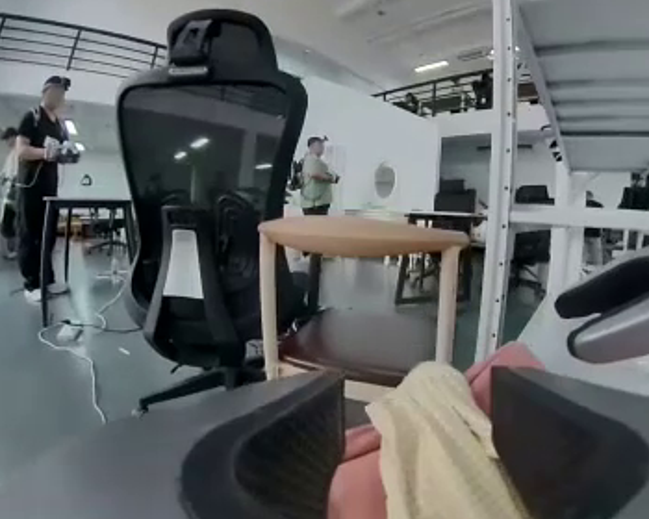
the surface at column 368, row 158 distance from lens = 451.5 centimetres
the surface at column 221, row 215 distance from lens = 72.7 centimetres
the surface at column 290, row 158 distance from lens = 65.7 centimetres
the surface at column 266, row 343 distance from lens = 58.6 centimetres
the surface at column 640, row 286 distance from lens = 13.7 centimetres
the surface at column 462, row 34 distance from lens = 491.7 centimetres
